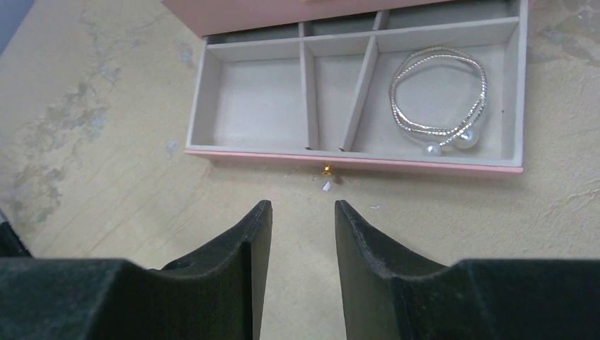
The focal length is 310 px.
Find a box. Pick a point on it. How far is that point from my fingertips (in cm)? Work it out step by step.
Where the fingertips would meet: at (302, 206), depth ≈ 15.0 cm
Box: at (290, 108), depth ≈ 23.5 cm
Forward = object depth − fingertip depth = 23.5 − 15.0 = 8.5 cm
Right of the fingertips ≈ -1.0 cm
Down from the fingertips ≈ -6.7 cm
Straight-line distance = √(forward² + right² + down²) = √(8.5² + (-1.0)² + (-6.7)²) = 10.9 cm
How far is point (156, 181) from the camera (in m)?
0.275
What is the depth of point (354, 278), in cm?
8.9
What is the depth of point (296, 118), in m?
0.232
